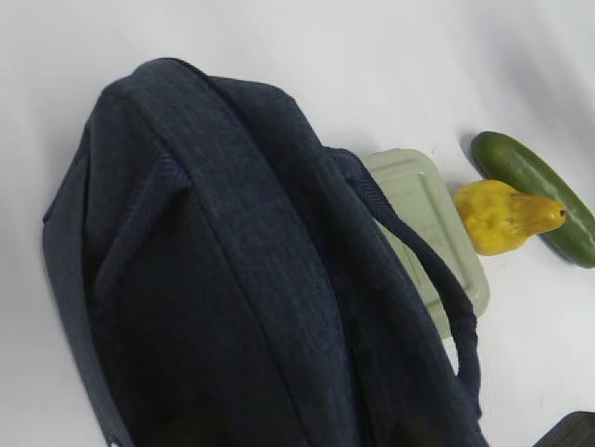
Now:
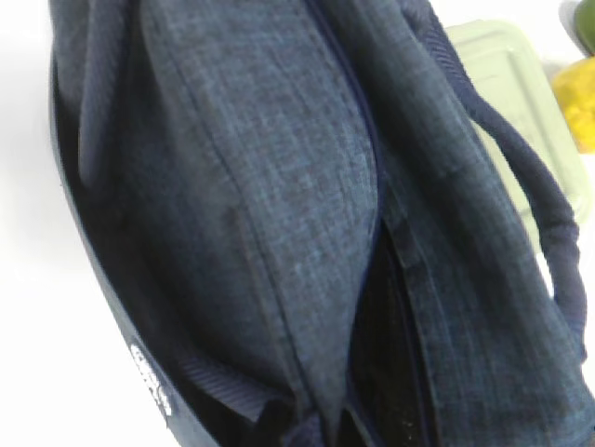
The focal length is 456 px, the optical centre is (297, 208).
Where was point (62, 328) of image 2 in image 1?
[19, 409]
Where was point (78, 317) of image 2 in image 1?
[36, 398]
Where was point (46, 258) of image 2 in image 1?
[11, 339]
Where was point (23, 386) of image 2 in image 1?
out of view
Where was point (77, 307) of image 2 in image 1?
[36, 389]
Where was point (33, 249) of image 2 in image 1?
[0, 329]
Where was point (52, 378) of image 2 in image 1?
out of view
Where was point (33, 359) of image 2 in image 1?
out of view
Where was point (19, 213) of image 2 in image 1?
out of view
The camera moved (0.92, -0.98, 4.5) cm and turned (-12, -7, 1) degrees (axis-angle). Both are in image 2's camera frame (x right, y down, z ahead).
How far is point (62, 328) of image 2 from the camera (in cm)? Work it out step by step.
Same point in image 1: (19, 409)
Lens distortion: small
Without the rotation = (19, 409) rotated by (12, 7, -1) degrees = (107, 298)
Parallax in x = 107 - 62 = 45 px
Pixels from centre = 107 - 297 = -190 px
Depth = (focal length * move right - pixels from centre * move ahead) / parallax = (456 * 0.92 - (-190) * 4.5) / 45 = (419.52 - (-855)) / 45 = 1274.52 / 45 = 28.3 cm
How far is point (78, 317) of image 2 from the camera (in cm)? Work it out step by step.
Same point in image 1: (36, 398)
Lens distortion: small
Without the rotation = (36, 398) rotated by (12, 7, -1) degrees = (120, 290)
Parallax in x = 120 - 78 = 42 px
Pixels from centre = 120 - 297 = -177 px
Depth = (focal length * move right - pixels from centre * move ahead) / parallax = (456 * 0.92 - (-177) * 4.5) / 42 = (419.52 - (-796.5)) / 42 = 1216.02 / 42 = 29.0 cm
